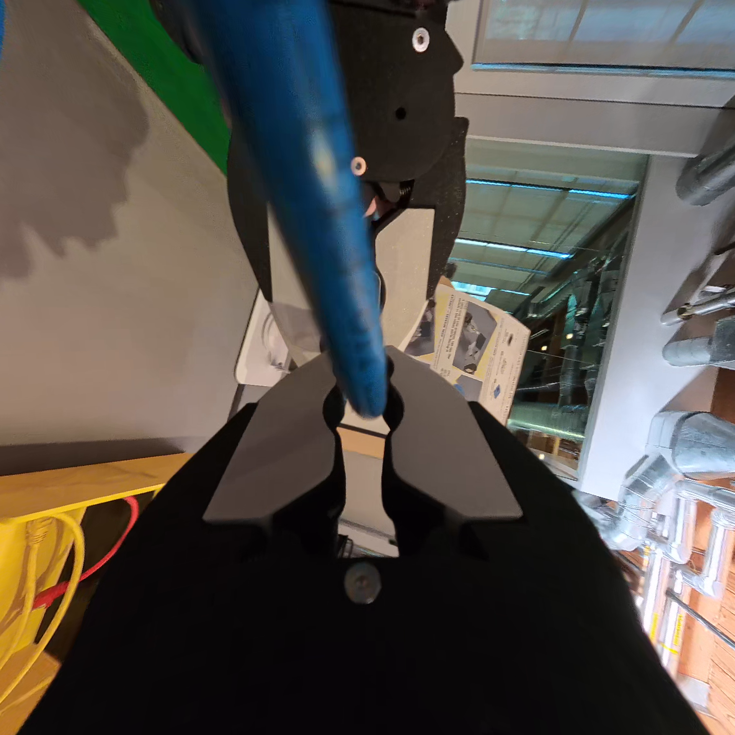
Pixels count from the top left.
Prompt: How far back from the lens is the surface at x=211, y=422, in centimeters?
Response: 51 centimeters.

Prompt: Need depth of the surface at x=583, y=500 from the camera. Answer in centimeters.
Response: The depth is 298 centimeters.

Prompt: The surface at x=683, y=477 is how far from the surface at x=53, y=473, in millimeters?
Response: My estimate is 3204 millimeters.

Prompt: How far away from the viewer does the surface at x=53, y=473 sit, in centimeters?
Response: Somewhere near 29 centimeters.

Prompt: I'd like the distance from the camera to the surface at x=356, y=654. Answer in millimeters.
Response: It's roughly 43 millimeters from the lens.

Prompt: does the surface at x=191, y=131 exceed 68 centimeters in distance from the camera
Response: No.

